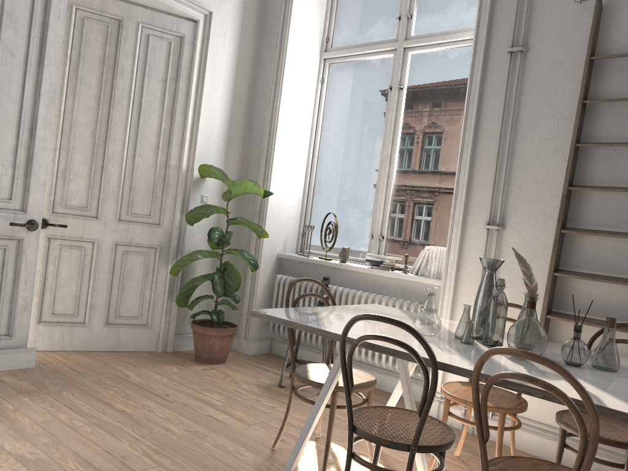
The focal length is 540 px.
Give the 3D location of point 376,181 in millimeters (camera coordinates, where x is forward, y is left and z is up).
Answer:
(4796, -549, 520)

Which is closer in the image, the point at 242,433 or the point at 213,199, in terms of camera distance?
the point at 242,433

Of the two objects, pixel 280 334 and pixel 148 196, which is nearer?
pixel 148 196

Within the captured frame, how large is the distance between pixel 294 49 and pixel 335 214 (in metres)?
1.57

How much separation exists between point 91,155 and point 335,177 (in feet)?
6.94

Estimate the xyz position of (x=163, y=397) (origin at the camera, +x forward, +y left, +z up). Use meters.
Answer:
(3.52, 0.97, -1.02)

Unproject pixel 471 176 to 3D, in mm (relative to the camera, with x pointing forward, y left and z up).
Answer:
(3696, -1073, 434)

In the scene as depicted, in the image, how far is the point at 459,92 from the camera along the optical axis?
435cm

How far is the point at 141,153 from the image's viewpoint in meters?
4.46

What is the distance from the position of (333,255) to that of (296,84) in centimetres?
162

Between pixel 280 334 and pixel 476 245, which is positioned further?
pixel 280 334

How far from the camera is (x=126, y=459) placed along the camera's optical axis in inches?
102

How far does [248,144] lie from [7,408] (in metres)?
3.00

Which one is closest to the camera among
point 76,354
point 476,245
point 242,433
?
point 242,433

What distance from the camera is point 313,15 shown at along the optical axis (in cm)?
511

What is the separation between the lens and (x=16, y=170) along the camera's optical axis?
3.63 metres

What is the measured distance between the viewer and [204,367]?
4342mm

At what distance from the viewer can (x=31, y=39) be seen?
11.9ft

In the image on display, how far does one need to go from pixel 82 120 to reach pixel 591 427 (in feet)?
13.2

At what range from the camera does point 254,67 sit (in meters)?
5.10

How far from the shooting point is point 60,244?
4241 millimetres

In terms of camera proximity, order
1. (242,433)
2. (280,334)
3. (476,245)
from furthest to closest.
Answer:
1. (280,334)
2. (476,245)
3. (242,433)

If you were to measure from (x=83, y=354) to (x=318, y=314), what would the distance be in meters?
2.46
